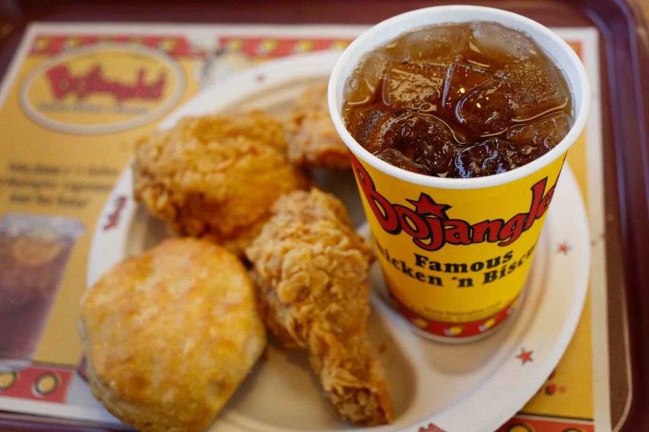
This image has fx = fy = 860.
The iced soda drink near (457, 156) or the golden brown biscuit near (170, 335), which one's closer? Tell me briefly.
The iced soda drink, I think.
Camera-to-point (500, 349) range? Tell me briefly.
Looks like 356 mm.
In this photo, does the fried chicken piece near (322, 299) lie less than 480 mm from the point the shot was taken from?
yes
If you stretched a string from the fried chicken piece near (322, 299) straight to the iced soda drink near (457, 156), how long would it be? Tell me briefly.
It comes to 92 mm.
